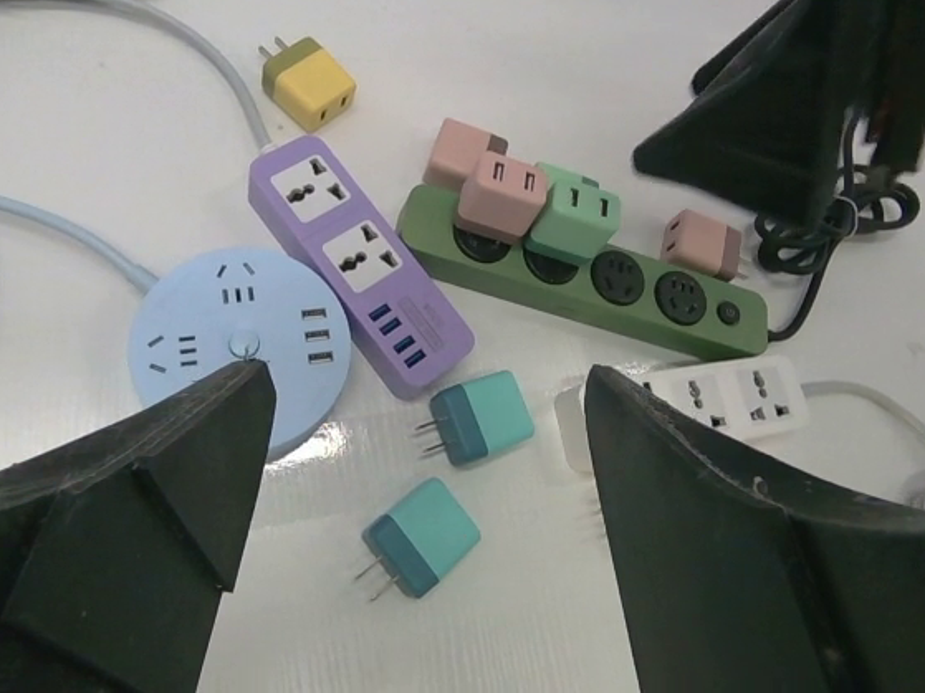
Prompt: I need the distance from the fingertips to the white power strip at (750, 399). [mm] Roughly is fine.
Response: 315 millimetres.

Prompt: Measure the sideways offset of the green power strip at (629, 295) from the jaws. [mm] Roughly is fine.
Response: Right by 114 millimetres.

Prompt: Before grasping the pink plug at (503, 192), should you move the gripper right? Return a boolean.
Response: True

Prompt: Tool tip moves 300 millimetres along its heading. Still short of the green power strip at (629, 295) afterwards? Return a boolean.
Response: False

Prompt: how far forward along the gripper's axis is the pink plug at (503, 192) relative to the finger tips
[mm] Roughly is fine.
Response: 180 millimetres.

